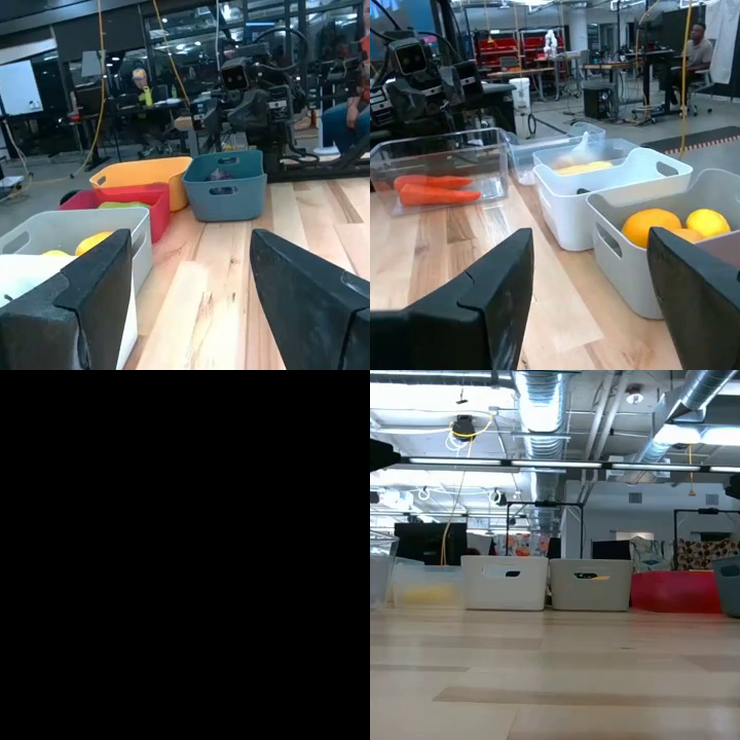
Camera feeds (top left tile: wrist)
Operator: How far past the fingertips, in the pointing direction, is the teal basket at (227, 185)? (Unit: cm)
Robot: 41.7 centimeters
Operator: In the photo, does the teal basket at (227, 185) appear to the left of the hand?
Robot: nope
